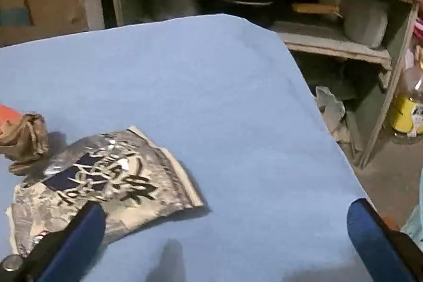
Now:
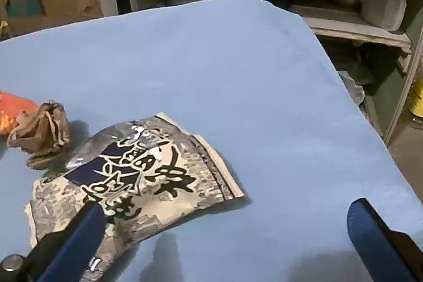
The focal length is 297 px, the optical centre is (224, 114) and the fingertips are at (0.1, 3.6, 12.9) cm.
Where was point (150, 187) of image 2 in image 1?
[116, 194]
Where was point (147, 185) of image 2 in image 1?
[113, 192]
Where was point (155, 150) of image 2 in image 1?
[123, 161]
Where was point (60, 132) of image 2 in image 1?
[40, 141]
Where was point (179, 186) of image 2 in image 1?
[142, 194]
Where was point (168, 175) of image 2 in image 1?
[133, 184]
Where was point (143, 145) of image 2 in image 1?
[114, 156]
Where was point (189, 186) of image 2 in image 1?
[151, 195]
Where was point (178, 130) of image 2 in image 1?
[145, 143]
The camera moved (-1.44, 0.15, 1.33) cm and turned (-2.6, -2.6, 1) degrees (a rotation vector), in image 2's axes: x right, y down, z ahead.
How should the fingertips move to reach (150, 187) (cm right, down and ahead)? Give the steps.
Same point in image 1: (116, 194)
Lens distortion: too large to triangulate
Depth by eye ≈ 14.2 cm
Right of the camera ≈ -3.7 cm
Down from the camera ≈ 3.6 cm
Offset = (right, down, depth) − fingertips = (-3.7, 3.6, 14.2) − (0.1, 3.6, 12.9) = (-3.8, 0.0, 1.3) cm
Between the fingers? maybe
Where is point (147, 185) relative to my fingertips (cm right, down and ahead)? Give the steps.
Same point in image 1: (113, 192)
Lens distortion: too large to triangulate
Depth by eye ≈ 14.2 cm
Right of the camera ≈ -3.9 cm
Down from the camera ≈ 3.6 cm
Offset = (right, down, depth) − fingertips = (-3.9, 3.6, 14.2) − (0.1, 3.6, 12.9) = (-4.0, 0.0, 1.3) cm
Between the fingers? maybe
